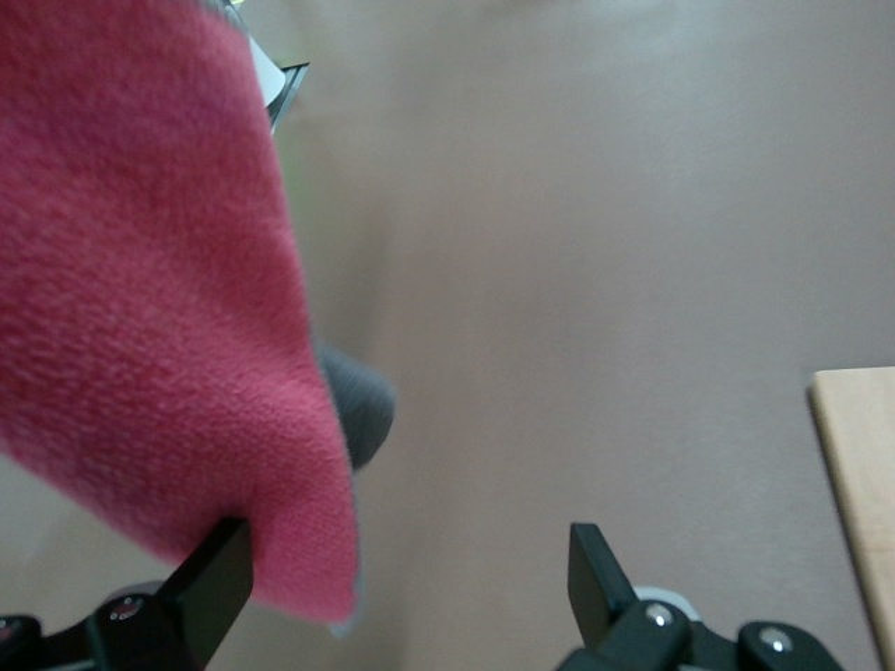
The side offset from the fingertips to the pink cloth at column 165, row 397 works out to 52mm left.
